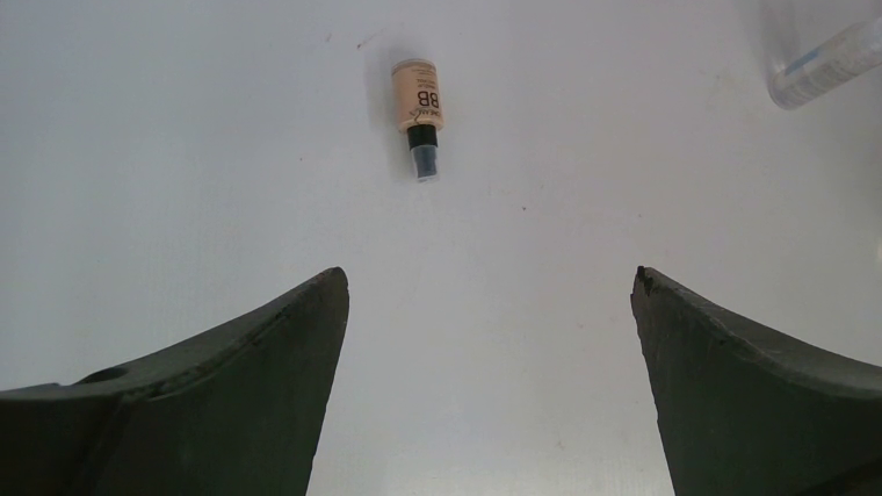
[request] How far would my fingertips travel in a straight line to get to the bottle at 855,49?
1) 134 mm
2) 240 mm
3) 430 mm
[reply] 3)
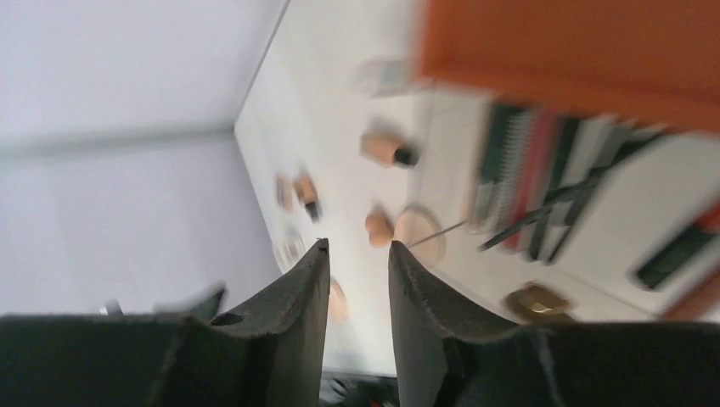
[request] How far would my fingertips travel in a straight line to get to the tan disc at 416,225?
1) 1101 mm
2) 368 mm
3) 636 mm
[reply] 2)
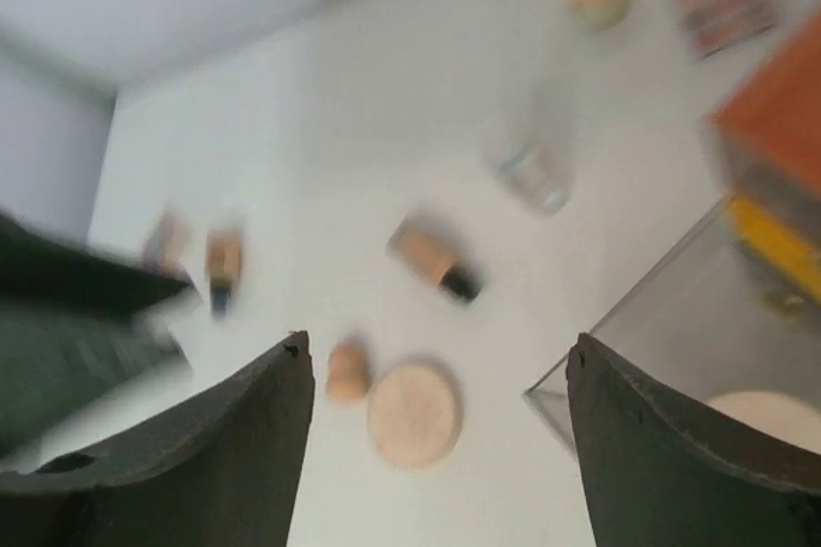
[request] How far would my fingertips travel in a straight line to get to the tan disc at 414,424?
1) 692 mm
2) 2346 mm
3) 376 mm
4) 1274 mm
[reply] 3)
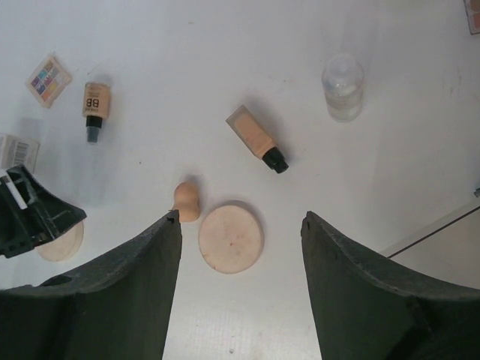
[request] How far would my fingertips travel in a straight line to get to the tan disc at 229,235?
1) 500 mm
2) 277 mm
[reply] 2)
